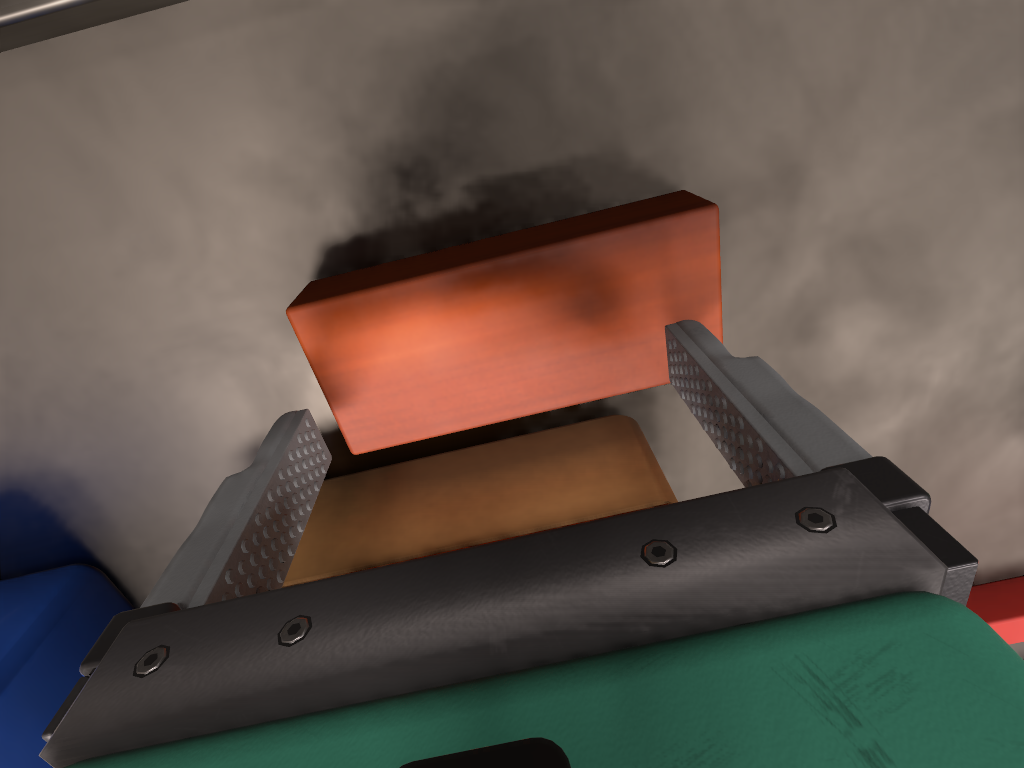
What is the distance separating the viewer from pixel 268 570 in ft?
0.40

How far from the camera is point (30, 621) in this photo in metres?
0.22

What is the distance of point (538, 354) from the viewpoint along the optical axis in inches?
7.08

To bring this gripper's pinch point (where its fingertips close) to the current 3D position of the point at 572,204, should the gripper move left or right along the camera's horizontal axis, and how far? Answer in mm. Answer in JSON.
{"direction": "right", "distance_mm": 28}

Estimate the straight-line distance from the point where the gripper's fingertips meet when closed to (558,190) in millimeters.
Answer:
76

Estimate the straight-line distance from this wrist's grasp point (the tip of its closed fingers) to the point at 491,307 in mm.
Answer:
29

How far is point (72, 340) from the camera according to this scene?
197mm

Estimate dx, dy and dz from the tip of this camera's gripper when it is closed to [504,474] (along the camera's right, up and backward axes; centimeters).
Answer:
(0.4, -3.3, -4.2)

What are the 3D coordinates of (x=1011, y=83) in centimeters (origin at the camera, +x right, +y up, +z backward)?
(16.8, 10.1, -17.7)

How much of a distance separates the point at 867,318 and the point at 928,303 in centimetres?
2.5

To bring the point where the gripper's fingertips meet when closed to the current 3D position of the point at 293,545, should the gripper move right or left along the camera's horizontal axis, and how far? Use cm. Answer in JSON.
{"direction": "left", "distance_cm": 4.9}

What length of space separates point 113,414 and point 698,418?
0.734 feet

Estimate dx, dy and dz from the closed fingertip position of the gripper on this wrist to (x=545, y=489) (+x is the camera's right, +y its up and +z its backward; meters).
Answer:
(0.019, -0.036, -0.029)

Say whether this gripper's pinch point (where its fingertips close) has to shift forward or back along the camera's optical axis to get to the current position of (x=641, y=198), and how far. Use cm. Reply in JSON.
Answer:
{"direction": "forward", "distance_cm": 2.2}

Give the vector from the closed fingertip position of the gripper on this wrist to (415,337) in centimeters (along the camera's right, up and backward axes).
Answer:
(-2.5, 1.8, -0.9)

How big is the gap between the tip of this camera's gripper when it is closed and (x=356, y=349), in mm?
48

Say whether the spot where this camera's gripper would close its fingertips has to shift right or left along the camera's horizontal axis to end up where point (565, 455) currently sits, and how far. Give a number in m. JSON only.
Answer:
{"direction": "right", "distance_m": 0.028}

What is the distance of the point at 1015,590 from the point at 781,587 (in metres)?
0.35

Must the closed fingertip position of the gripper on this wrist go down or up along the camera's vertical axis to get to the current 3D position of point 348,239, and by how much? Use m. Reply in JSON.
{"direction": "up", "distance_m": 0.054}

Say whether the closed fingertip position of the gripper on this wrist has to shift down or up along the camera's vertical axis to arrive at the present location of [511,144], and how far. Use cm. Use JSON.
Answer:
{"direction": "up", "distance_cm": 8.3}
